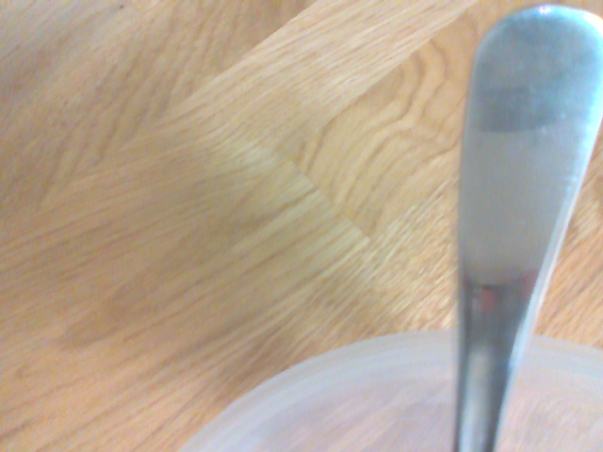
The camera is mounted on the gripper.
Range to point 125,291?
approximately 0.210m
Now find how far point 43,221 is from point 200,262.
approximately 0.064m
distance from camera to point 43,221?
approximately 0.222m
Distance from point 350,265 to point 125,291?
approximately 0.082m
Distance, point 358,24 to point 337,96?
approximately 0.037m
